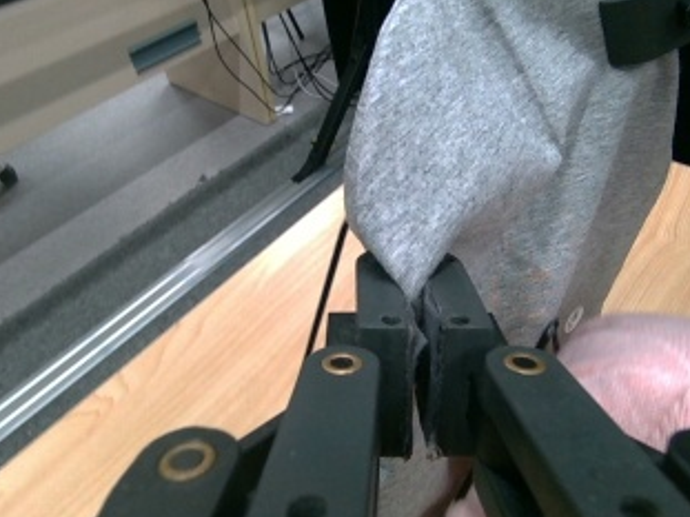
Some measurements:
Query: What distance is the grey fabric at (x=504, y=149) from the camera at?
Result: 11.6 cm
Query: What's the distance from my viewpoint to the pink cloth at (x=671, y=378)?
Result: 12.8 cm
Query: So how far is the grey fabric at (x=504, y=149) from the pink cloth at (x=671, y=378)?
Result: 7.8 cm
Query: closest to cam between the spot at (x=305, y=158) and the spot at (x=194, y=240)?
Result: The spot at (x=194, y=240)
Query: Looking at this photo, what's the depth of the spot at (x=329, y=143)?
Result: 141.6 cm
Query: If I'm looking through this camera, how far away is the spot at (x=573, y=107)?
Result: 13.6 cm
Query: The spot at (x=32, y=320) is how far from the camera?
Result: 115.2 cm
